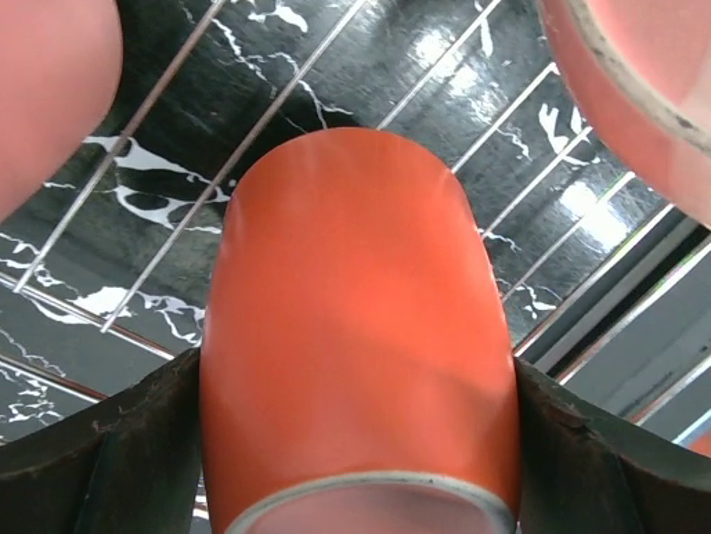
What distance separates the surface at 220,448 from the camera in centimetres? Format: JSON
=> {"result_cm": 10.2}
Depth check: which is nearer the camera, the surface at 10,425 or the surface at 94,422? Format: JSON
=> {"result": "surface at 94,422"}
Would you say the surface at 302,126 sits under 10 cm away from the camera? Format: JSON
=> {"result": false}
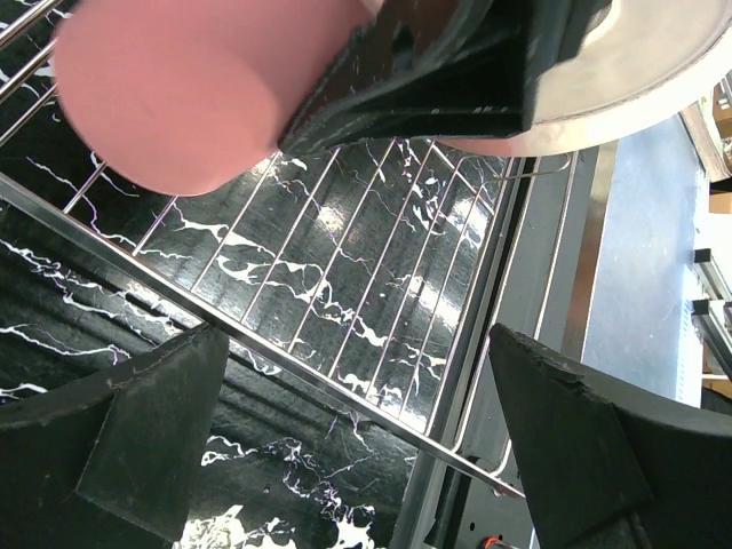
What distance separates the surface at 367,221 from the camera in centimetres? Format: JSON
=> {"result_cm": 31.7}
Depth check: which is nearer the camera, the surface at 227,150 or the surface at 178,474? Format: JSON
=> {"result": "surface at 178,474"}
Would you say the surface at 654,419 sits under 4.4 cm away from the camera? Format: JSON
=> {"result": false}
